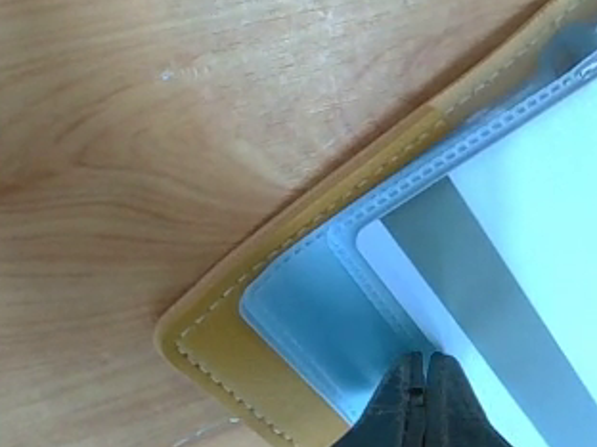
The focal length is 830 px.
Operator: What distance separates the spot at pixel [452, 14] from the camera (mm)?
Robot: 127 mm
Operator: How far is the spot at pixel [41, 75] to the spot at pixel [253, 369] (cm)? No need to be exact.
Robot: 6 cm
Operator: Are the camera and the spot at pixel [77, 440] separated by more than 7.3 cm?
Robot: yep
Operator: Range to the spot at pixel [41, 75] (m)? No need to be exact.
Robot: 0.11 m
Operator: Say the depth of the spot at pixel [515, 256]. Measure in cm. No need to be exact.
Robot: 14 cm
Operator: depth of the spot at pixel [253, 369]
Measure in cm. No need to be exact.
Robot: 14 cm
